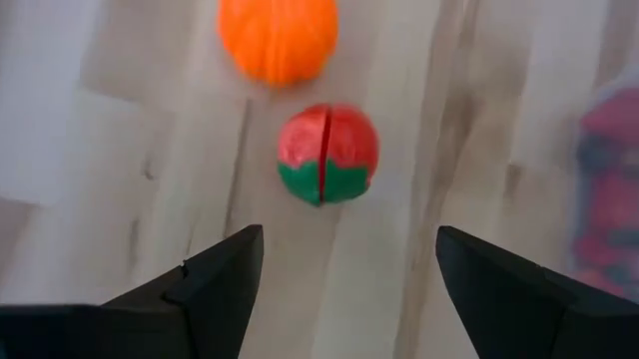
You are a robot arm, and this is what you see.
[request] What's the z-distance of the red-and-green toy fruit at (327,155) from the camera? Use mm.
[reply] 123 millimetres
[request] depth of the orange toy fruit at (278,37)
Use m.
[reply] 0.126 metres
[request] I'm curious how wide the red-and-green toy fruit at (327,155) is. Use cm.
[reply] 4.1 centimetres
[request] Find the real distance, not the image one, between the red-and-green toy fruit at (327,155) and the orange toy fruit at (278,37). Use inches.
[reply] 2.0 inches
